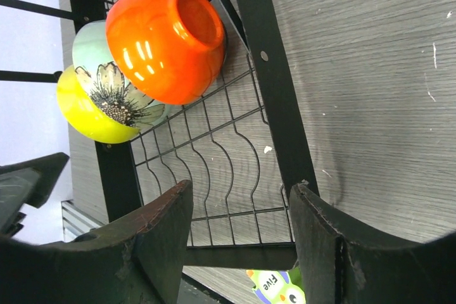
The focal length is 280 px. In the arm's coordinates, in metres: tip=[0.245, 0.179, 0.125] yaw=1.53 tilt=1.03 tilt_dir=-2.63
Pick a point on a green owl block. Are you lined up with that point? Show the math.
Green owl block: pixel (278, 284)
Spot straight below the gripper: (306, 175)
Offset right in the picture ≈ -0.043 m
Offset up in the picture ≈ -0.112 m
Picture right, in the arm's axes = (cos(yaw), sin(yaw)) = (cos(1.53), sin(1.53)) = (0.041, 0.999)
Picture up, in the arm's axes = (-sin(yaw), cos(yaw)) = (-0.999, 0.041)
Move = offset right × picture right + offset up × picture up = -0.043 × (0.041, 0.999) + (-0.112) × (-0.999, 0.041) = (0.110, -0.048) m
New position = tip + move = (0.245, 0.179) + (0.110, -0.048) = (0.355, 0.131) m
Distance to move = √(0.110² + (-0.048)²) = 0.120 m
Lined up (within 0.02 m)? 0.120 ≥ 0.02, so no
